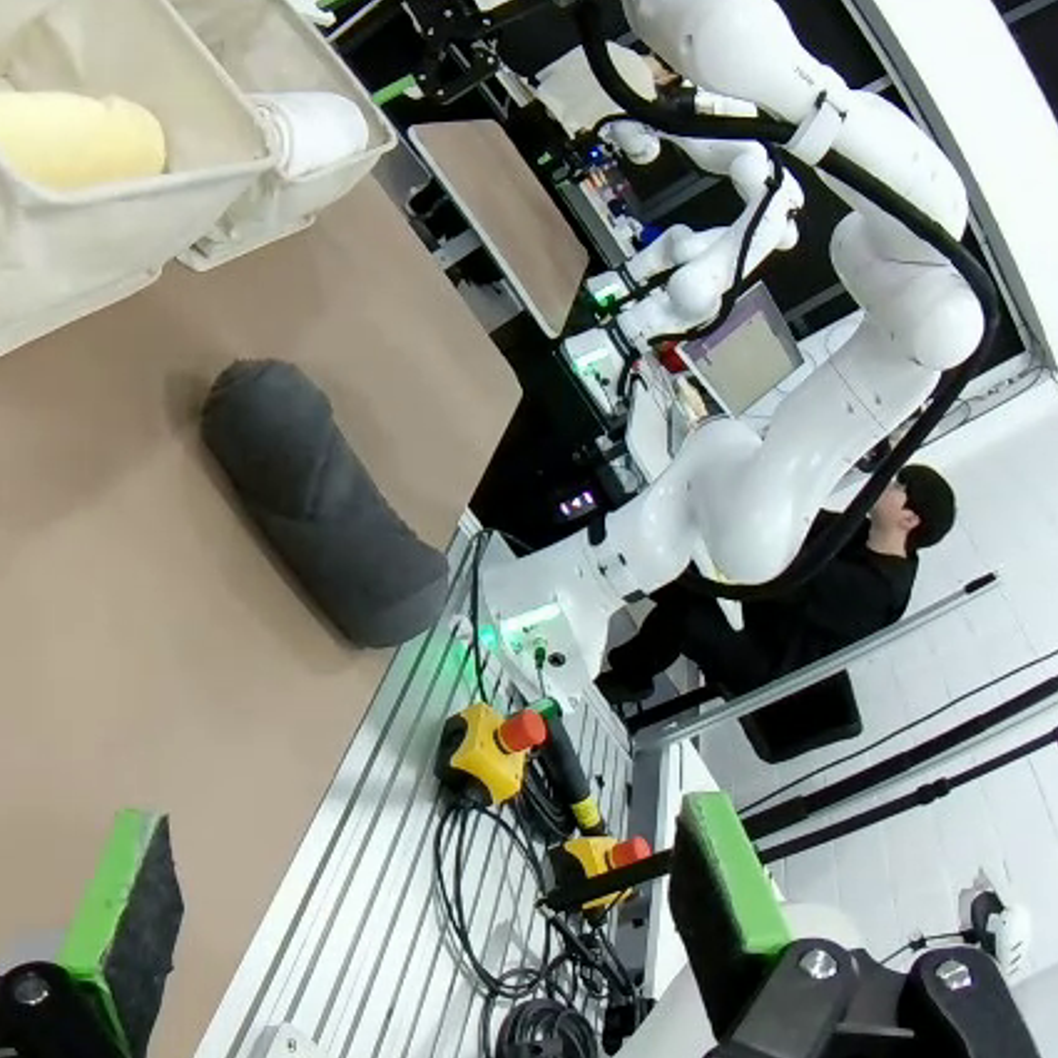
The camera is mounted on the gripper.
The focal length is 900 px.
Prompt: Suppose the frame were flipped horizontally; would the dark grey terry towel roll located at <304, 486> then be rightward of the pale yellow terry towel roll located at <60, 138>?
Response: no

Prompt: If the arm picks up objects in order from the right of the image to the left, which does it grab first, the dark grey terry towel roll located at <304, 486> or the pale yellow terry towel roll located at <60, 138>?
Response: the dark grey terry towel roll

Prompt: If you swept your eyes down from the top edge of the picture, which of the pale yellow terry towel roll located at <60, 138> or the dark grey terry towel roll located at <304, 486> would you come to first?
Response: the pale yellow terry towel roll

